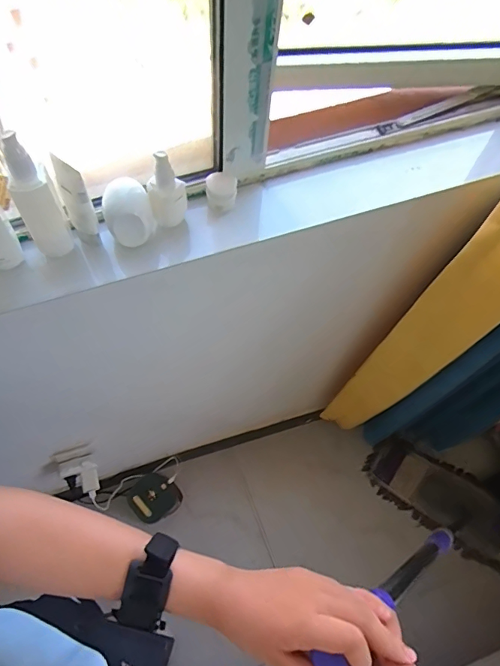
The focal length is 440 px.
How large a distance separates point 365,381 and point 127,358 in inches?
21.87

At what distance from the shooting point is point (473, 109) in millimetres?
713

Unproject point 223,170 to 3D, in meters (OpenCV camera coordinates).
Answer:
(-0.036, -0.211, 0.590)

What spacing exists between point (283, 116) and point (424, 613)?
4.362 ft

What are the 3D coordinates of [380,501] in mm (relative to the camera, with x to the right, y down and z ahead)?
(396, 518, 1361)

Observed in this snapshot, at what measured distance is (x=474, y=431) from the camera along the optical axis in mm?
1123

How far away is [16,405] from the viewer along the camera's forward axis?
2.578 ft

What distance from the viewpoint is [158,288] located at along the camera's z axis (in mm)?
587

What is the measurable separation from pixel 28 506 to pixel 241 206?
48.5cm

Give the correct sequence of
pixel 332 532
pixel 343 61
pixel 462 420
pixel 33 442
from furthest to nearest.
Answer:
pixel 332 532 > pixel 462 420 > pixel 33 442 > pixel 343 61

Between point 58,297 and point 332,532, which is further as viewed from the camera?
point 332,532

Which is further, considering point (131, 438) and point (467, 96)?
point (131, 438)

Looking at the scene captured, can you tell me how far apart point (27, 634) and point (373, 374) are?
31.44 inches

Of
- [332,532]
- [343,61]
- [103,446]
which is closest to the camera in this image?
[343,61]

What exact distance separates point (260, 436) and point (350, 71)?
1024 mm

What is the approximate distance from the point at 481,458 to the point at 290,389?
69.7 cm

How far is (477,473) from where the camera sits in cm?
136.1

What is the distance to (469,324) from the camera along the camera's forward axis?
725mm

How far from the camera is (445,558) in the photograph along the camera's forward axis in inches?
51.32

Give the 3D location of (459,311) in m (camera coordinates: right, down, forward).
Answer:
(0.325, -0.032, 0.718)

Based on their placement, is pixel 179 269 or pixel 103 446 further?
pixel 103 446

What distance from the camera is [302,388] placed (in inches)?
42.73

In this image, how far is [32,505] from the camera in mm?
341
